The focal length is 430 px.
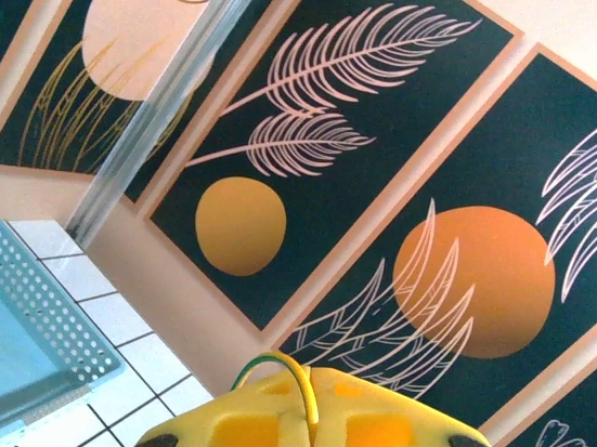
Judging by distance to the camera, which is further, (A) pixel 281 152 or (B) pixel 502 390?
(A) pixel 281 152

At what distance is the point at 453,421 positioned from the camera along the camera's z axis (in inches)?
2.69

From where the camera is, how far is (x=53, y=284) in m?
0.555

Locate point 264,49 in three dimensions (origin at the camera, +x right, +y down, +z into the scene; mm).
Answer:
(-57, -296, 733)

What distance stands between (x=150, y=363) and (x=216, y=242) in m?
0.231

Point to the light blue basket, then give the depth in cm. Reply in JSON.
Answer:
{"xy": [20, 329], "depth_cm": 56.1}

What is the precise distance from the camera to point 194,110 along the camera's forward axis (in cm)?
78.3

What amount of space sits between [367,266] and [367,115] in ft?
0.790

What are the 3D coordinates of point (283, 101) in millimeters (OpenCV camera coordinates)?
(-25, -206, 726)

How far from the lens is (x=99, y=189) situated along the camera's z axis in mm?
825

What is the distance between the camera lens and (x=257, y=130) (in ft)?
2.442

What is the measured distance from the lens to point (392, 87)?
2.182 feet

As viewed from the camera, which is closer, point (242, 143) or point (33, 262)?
point (33, 262)

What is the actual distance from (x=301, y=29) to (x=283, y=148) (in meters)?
0.196

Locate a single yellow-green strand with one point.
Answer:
(299,378)

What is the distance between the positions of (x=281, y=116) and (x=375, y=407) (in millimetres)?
691

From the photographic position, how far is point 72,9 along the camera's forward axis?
55.8 cm

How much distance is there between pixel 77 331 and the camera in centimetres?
54.4

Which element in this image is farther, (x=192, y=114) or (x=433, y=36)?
(x=192, y=114)
